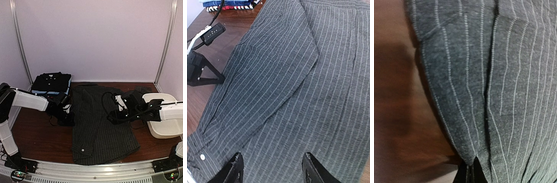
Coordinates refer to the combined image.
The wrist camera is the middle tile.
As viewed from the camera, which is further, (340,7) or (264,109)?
(340,7)

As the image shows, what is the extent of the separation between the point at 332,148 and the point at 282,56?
7.65 inches

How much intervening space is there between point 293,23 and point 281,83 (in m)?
0.16

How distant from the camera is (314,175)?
6.5 centimetres

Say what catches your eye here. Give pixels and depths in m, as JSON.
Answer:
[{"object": "white button", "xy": [202, 156], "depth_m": 0.230}]

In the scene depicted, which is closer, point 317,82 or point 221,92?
point 317,82

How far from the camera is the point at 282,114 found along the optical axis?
224 mm

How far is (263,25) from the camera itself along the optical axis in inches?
11.85

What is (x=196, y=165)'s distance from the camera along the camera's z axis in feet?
0.72

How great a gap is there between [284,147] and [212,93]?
200 mm

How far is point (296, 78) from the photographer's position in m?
0.24

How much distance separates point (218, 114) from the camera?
254 millimetres

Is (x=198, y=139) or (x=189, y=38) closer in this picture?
(x=198, y=139)

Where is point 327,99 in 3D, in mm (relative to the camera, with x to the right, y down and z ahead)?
(85, 14, 213)

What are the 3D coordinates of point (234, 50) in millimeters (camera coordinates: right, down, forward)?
(-106, -100, 291)

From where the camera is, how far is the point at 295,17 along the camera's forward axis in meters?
0.28

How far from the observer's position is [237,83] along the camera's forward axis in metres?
0.27

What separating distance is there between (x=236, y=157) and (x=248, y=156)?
0.15 meters
